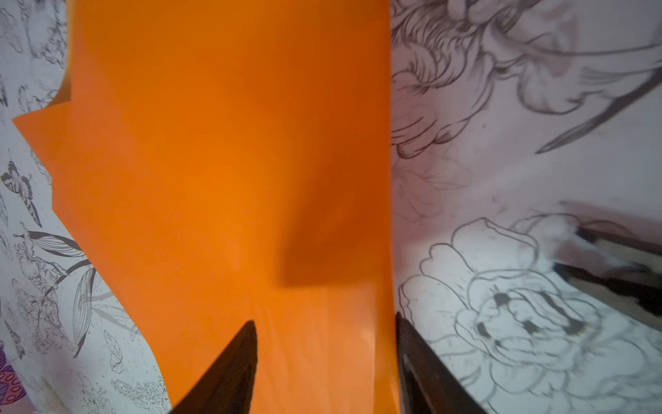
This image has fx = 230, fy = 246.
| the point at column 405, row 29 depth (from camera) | 4.1 in |
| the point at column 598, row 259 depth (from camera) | 3.7 in |
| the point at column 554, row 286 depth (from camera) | 4.1 in |
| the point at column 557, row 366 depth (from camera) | 4.3 in |
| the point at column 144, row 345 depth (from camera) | 10.4 in |
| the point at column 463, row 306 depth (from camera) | 4.7 in |
